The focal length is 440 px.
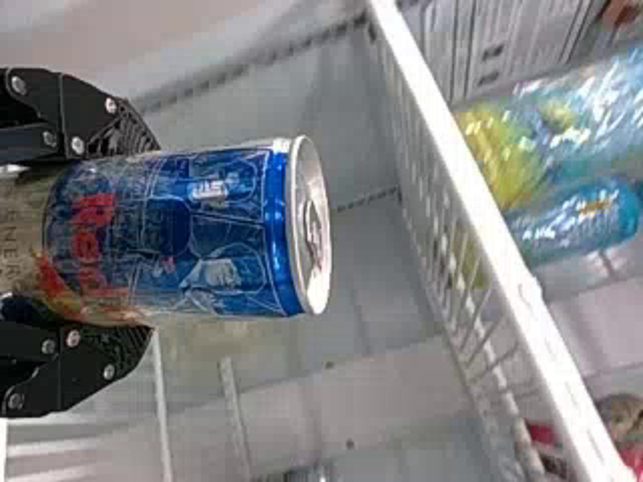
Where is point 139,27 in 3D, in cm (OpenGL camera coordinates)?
(-12.1, 14.2, -28.3)

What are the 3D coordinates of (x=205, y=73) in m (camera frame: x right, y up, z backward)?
(-0.088, 0.128, -0.328)

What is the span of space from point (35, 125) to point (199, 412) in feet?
1.63

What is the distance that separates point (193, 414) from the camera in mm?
542

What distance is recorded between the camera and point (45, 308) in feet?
0.42

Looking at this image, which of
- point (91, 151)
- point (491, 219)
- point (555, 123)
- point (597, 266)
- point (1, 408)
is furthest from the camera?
point (597, 266)

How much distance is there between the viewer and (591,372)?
46.8 centimetres

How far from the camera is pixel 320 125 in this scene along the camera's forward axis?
1.374ft

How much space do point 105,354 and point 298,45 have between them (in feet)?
0.88

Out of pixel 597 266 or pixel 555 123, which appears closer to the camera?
pixel 555 123

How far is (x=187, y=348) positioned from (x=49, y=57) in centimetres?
27.1

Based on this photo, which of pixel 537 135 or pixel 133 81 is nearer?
pixel 537 135

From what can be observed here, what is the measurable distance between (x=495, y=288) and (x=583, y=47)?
0.34 m

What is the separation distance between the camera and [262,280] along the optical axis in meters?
0.11

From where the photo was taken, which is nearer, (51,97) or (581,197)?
(51,97)

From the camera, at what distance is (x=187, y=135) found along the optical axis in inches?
15.11

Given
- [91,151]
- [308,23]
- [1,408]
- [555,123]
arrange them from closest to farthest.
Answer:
[1,408]
[91,151]
[555,123]
[308,23]

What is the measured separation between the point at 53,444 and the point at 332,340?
1.133ft

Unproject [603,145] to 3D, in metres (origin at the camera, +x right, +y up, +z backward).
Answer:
(0.148, 0.050, -0.233)

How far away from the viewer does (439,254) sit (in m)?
0.39

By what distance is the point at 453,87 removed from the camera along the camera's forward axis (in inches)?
16.58

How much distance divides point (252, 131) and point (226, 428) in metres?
0.36

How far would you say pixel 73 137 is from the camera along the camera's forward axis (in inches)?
5.15
